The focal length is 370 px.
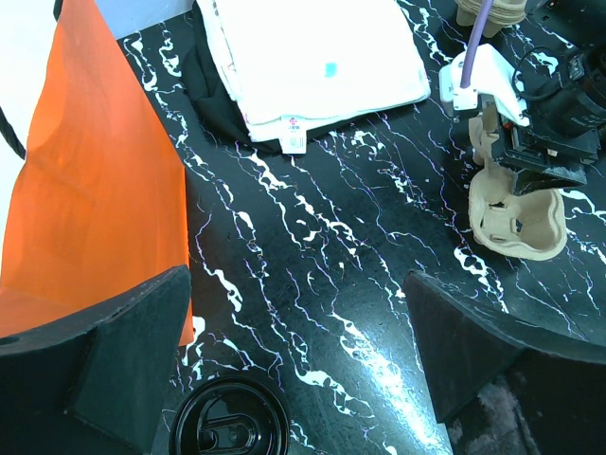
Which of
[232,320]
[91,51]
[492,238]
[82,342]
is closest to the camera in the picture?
[82,342]

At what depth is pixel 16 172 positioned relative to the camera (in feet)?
0.473

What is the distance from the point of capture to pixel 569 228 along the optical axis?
1.445 feet

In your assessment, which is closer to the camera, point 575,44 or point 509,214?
point 575,44

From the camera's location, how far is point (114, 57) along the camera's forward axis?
0.830ft

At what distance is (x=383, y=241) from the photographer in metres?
0.427

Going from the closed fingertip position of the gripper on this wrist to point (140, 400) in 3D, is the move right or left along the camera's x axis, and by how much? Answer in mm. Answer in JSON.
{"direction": "left", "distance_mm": 44}

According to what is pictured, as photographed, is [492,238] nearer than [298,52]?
Yes

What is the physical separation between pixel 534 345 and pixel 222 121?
0.433 m

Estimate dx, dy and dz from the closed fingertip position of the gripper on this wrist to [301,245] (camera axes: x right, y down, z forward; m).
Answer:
(-0.001, -0.002, 0.272)

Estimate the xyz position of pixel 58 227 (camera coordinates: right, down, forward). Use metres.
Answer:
(-0.112, -0.001, 0.166)

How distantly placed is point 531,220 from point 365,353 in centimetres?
24.7

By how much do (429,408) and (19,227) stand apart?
0.371m

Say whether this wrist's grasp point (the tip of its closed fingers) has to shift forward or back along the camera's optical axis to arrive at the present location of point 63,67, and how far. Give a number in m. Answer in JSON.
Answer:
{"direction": "forward", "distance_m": 0.029}

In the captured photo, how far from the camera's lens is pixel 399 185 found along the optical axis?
45.3 centimetres

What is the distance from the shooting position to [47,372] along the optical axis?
0.213 feet

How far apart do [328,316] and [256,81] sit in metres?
0.297

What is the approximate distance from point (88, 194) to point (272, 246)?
0.792 ft

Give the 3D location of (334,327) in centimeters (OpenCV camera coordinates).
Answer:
(3.2, 10.2, 39.1)

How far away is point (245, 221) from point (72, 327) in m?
0.348

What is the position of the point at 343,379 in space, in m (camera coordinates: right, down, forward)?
(0.039, 0.150, 0.372)

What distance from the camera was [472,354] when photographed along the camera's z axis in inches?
3.67

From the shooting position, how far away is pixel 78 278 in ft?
0.586

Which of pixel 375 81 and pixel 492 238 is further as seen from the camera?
pixel 375 81

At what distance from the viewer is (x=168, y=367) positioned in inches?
4.90

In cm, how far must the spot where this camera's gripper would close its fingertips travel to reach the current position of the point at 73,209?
11.9

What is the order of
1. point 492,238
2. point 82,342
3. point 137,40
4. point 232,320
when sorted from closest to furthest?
point 82,342
point 232,320
point 492,238
point 137,40
